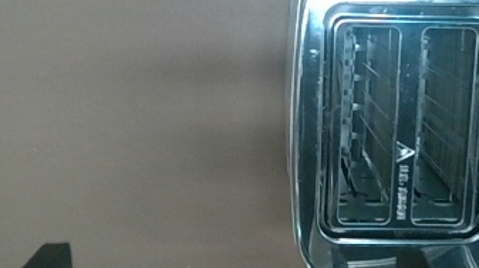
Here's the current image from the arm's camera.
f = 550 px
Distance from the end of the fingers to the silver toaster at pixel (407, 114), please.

From the fingertips, the distance to the silver toaster at pixel (407, 114) comes to 24.1cm.

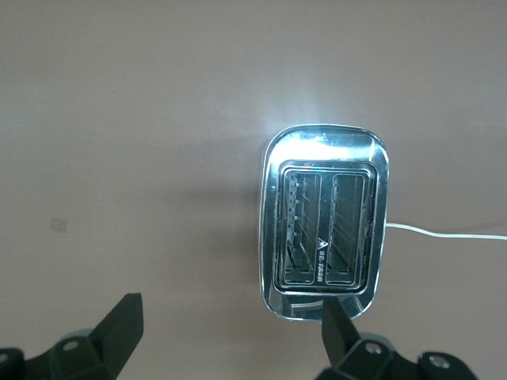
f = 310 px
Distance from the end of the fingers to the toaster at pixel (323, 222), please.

From the fingertips, the distance to the toaster at pixel (323, 222) comes to 23.9cm.

